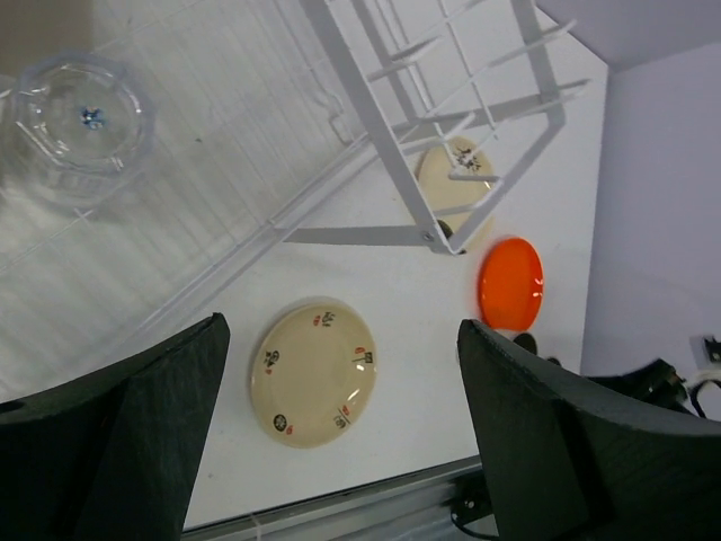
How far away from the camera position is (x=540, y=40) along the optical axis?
288mm

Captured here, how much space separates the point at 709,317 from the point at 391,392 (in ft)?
1.882

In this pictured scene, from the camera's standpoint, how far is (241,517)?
43.4 centimetres

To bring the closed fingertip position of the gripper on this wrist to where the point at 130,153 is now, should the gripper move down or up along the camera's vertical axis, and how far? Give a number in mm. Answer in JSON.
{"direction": "up", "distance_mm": 83}

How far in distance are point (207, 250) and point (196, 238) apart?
1.5 cm

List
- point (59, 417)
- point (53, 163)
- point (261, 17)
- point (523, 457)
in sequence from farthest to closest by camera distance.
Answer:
point (261, 17)
point (53, 163)
point (523, 457)
point (59, 417)

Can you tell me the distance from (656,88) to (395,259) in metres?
0.666

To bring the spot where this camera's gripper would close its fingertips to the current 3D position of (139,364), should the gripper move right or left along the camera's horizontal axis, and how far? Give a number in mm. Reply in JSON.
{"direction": "left", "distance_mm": 45}

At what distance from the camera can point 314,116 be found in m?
0.458

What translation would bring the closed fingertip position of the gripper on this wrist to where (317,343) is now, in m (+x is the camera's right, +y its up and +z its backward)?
(-0.039, -0.057, -0.325)

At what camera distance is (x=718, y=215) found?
724mm

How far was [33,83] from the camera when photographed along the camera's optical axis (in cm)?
21.3

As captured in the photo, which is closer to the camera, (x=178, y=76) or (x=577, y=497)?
(x=577, y=497)

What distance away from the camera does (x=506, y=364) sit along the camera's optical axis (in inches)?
4.02

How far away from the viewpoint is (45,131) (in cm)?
21.8

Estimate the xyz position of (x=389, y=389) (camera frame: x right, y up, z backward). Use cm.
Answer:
(3.7, -14.3, -54.3)

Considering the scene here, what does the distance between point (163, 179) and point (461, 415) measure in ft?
1.613

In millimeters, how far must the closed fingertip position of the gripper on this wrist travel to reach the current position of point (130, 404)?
74

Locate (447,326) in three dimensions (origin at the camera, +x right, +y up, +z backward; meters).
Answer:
(0.121, -0.072, -0.599)

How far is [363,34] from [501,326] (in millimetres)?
440

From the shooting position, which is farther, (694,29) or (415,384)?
(694,29)

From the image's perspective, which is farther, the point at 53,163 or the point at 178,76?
the point at 178,76

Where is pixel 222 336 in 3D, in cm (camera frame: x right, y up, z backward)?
(-4.6, -2.1, -14.8)

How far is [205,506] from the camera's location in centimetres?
41.2

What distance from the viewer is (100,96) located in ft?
0.758

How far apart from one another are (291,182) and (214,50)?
0.444 ft

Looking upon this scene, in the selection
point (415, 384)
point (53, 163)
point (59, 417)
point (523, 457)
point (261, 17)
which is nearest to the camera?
point (59, 417)
